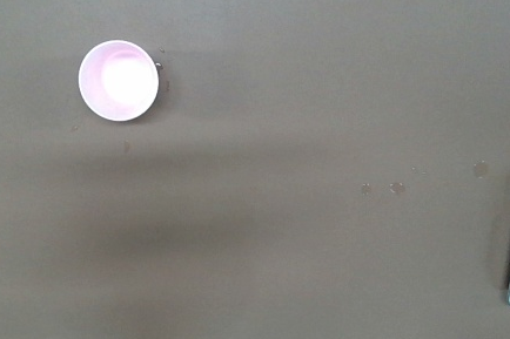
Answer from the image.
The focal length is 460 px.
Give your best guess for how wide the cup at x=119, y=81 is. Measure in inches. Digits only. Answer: 3
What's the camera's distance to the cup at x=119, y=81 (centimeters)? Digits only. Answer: 47
